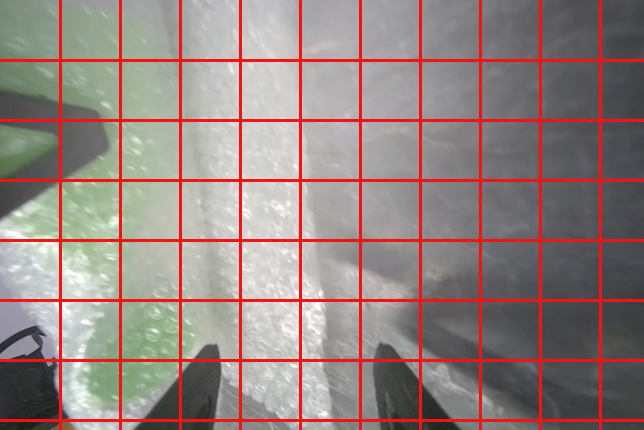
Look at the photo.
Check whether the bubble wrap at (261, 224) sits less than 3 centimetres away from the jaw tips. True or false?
False.
